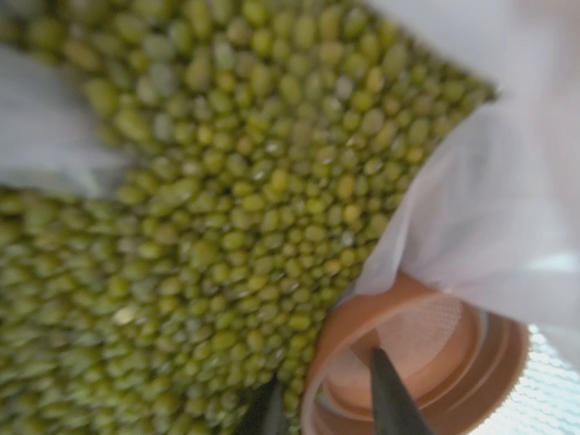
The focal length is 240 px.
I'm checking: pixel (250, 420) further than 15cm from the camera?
No.

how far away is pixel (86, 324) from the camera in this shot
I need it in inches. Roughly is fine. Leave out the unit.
3

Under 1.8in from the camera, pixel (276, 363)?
No.

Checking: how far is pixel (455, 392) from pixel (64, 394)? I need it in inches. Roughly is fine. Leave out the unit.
6

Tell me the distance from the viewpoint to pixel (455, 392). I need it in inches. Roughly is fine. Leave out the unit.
4

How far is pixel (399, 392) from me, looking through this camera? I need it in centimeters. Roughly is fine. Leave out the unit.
7

